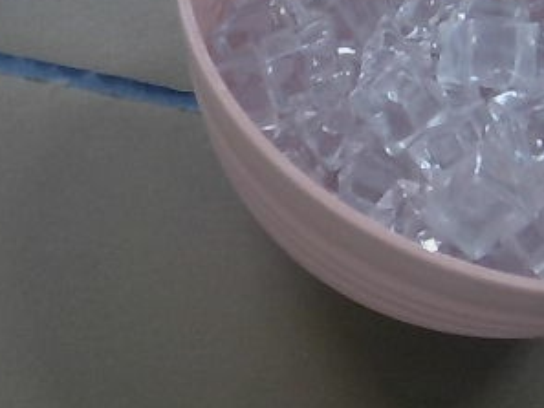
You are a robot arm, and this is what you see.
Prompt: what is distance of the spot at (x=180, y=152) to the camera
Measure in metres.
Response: About 0.326 m.

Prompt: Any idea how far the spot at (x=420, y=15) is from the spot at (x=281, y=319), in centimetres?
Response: Roughly 11.2 cm in a straight line.

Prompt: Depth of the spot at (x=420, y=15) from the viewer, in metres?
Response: Its depth is about 0.288 m.

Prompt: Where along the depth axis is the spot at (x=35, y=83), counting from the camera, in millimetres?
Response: About 334 mm.

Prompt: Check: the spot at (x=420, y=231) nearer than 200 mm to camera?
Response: No

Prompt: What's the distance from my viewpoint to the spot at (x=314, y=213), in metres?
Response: Depth: 0.214 m.

